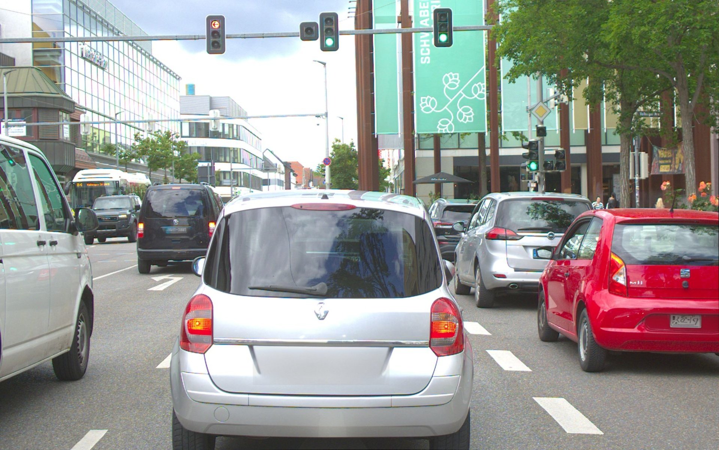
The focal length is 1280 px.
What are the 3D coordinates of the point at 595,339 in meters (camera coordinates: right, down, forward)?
(2.11, 1.05, 11.38)

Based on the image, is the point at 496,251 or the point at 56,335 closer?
the point at 56,335

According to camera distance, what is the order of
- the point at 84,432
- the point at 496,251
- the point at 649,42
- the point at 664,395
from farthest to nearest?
the point at 649,42
the point at 496,251
the point at 664,395
the point at 84,432

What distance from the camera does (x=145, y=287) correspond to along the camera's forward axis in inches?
853

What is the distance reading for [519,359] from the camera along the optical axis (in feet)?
40.6

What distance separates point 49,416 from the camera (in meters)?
8.95

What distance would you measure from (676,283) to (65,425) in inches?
210

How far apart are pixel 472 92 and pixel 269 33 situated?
31114 mm

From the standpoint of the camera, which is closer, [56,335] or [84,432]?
[84,432]

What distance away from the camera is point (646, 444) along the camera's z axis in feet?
26.9

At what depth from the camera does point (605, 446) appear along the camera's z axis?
810 centimetres

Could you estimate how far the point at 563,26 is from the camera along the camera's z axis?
26025 millimetres

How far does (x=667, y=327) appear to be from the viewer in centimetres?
1074

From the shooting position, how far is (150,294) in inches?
781

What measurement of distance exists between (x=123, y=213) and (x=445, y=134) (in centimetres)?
2692

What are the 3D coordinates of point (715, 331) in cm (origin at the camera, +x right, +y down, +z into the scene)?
(305, 94, 1093)

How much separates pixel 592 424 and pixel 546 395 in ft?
4.70

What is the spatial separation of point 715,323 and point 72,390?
5392mm

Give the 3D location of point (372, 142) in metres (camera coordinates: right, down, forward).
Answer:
(0.85, -4.28, 70.63)

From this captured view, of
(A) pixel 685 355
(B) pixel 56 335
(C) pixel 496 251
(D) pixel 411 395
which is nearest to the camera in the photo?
(D) pixel 411 395

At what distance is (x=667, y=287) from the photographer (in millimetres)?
11009

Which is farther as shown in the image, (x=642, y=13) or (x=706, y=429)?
(x=642, y=13)

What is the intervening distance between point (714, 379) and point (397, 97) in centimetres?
5414
